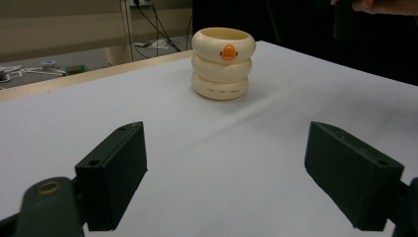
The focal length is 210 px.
Q1. What's the holder at column 224, row 64's width?
A1. 99mm.

Q2. How far back from the lens is the holder at column 224, row 64?
A2. 327mm.

